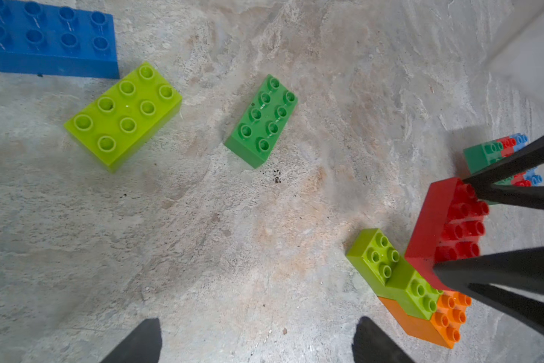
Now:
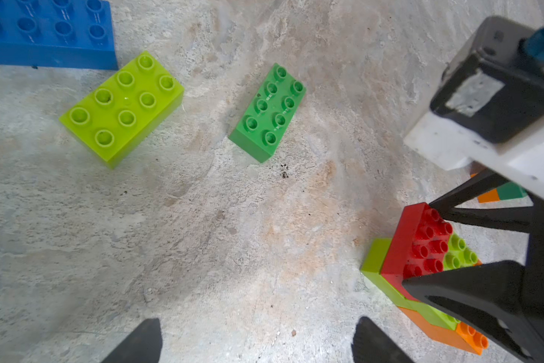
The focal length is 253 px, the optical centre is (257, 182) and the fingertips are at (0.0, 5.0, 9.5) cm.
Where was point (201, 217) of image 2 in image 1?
[197, 219]
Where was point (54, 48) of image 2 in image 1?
[59, 58]
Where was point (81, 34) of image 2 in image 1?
[85, 45]
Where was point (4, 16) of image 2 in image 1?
[13, 27]
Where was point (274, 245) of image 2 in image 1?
[267, 247]
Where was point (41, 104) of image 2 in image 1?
[46, 110]
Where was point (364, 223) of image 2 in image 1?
[353, 227]
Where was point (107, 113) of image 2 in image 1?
[110, 120]
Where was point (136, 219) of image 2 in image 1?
[135, 221]
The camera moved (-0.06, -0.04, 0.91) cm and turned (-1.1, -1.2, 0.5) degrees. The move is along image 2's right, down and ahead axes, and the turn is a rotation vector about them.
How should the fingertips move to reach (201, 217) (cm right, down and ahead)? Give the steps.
In image 1: (197, 219)
Lens distortion: small
With the camera's turn undone = (197, 219) rotated by (1.1, 1.2, -0.5) degrees = (203, 214)
Disparity in y = 214 - 217 = -3 px, too small to triangulate
Estimated depth ≈ 16.5 cm
Right of the camera = (x - centre x) · depth / focal length = (201 - 257) · 16.5 / 253 = -3.7 cm
Down from the camera = (y - centre y) · depth / focal length = (217 - 182) · 16.5 / 253 = 2.3 cm
Offset = (right, down, depth) - fingertips = (-3.7, 2.3, 16.5) - (0.0, 5.0, 9.5) = (-3.7, -2.7, 7.0) cm
Between the fingers? no
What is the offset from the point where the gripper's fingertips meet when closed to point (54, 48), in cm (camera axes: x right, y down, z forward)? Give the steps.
In image 1: (59, 58)
Lens distortion: small
With the camera's turn undone = (59, 58) rotated by (1.1, 1.2, -0.5) degrees = (65, 56)
Disparity in x = 65 - 54 = 11 px
Pixels from centre = 65 - 257 = -192 px
Depth = (focal length · move right - pixels from centre · move ahead) / disparity = (253 · (-0.06) - (-192) · 0.91) / 11 = (-15.18 - (-174.72)) / 11 = 159.54 / 11 = 14.5 cm
Right of the camera ≈ -11.7 cm
Down from the camera ≈ -7.2 cm
Offset = (right, down, depth) - fingertips = (-11.7, -7.2, 14.5) - (0.0, 5.0, 9.5) = (-11.7, -12.2, 5.0) cm
Between the fingers? no
